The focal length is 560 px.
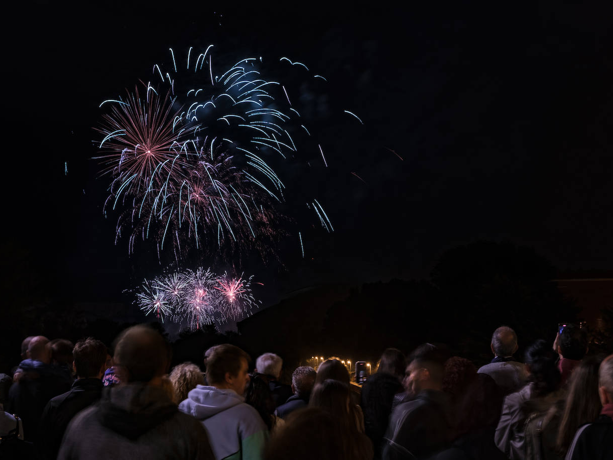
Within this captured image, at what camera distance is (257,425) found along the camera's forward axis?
3737 mm

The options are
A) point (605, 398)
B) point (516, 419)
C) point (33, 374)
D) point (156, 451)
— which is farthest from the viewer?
point (33, 374)

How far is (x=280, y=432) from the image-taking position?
2087 millimetres

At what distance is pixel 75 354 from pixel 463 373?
3.37m

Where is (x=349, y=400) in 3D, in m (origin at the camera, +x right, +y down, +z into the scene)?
(0.32, 1.27, 4.13)

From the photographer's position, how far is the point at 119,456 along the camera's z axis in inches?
107

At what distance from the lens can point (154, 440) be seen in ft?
8.93

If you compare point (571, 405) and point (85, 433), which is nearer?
point (85, 433)

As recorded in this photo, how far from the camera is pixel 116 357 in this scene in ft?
9.51

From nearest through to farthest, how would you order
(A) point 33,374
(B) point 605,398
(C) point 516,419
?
(B) point 605,398, (C) point 516,419, (A) point 33,374

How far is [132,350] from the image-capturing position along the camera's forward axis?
2906 millimetres

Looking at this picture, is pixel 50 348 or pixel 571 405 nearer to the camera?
pixel 571 405

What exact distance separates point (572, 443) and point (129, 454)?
8.61 ft

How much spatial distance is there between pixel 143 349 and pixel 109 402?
0.99 feet

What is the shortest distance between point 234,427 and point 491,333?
4290cm

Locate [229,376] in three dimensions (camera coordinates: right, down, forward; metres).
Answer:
(-0.55, 1.05, 3.97)

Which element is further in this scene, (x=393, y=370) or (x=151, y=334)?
(x=393, y=370)

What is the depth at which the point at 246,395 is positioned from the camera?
5217mm

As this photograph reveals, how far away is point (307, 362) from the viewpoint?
5947 centimetres

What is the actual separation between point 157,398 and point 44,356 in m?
4.17

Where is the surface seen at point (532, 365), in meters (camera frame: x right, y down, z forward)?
(1.99, 1.19, 4.90)

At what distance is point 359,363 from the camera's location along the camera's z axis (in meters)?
23.3

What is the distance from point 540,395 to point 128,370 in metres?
3.63
